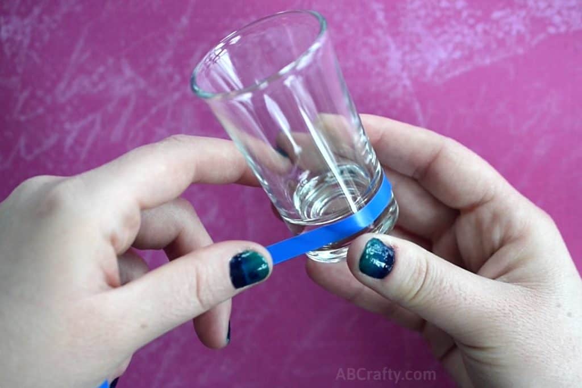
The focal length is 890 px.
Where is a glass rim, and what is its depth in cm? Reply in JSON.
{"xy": [271, 75], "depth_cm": 25.6}
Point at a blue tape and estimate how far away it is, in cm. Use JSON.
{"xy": [333, 228], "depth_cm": 28.3}
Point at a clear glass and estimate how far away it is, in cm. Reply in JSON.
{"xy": [294, 122], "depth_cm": 27.0}
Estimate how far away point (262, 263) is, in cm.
27.1
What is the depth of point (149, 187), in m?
0.278
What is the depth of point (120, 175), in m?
0.272
